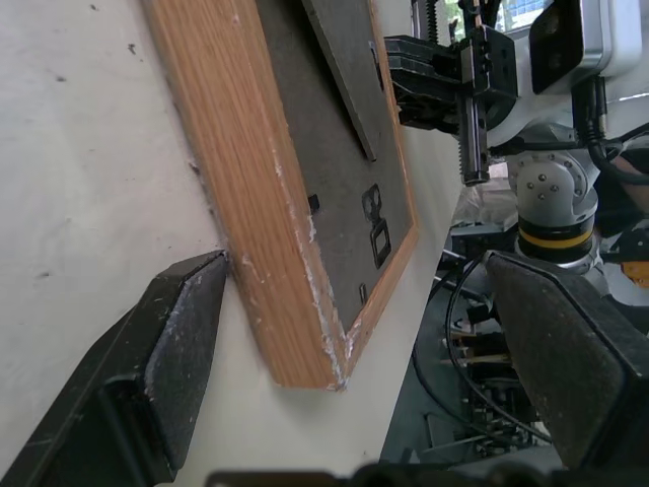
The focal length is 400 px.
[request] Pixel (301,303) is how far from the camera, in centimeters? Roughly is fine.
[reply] Around 10 cm.
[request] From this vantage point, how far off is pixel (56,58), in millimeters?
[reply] Around 73 mm.
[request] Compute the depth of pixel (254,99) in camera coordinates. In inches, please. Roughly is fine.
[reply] Around 3 in.
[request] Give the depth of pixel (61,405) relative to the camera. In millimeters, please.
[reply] Around 56 mm.
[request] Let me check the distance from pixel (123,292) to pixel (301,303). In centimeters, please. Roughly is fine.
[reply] Around 4 cm.
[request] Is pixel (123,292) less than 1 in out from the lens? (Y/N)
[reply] N.
